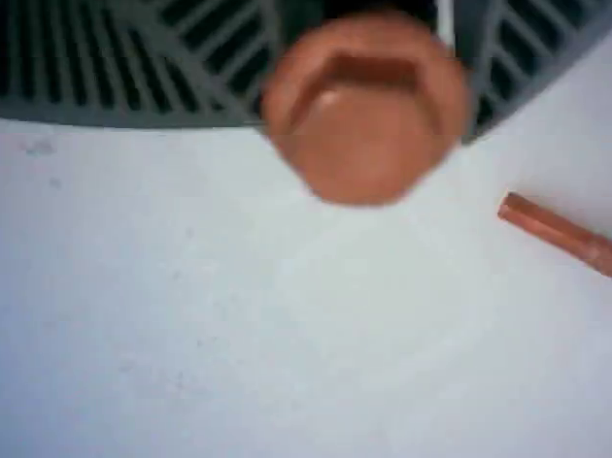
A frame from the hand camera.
The thin copper bolt located at (559, 233) is how far from the camera? Answer: 307mm.
The surface at (597, 231) is how far from the camera? Answer: 317mm.
The surface at (202, 413) is how far from the camera? Answer: 247mm.
The surface at (277, 263) is how far from the camera? Answer: 289mm.
The surface at (109, 417) is how far from the camera? Answer: 243mm.
